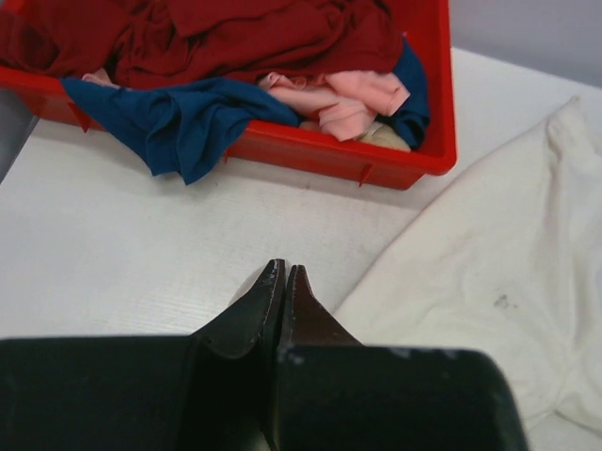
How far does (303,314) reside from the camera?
91mm

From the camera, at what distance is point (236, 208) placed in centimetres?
37.4

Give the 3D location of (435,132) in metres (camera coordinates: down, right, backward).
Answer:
(-0.099, 0.138, -0.372)

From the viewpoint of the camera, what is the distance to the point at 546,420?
34.1cm

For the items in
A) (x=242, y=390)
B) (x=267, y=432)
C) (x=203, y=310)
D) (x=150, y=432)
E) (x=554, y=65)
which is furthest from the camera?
(x=554, y=65)

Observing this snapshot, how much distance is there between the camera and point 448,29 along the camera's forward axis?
41.8 cm

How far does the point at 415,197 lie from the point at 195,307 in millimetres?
261

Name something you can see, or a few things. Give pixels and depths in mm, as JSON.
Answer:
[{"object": "blue shirt", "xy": [179, 117], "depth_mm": 303}, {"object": "pale pink shirt", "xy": [343, 99], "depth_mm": 324}]

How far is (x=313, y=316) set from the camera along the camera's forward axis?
0.299ft

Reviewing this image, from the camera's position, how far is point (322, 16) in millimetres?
332

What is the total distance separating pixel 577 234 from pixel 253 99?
1.308 ft

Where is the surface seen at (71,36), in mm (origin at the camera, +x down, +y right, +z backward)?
(-182, -214, -342)

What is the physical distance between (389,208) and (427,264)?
0.235 feet

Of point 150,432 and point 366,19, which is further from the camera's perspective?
point 366,19

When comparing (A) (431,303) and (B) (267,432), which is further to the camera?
(A) (431,303)

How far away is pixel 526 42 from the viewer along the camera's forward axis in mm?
519

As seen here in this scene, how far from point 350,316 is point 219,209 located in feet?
0.539

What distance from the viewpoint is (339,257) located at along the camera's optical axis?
372 mm
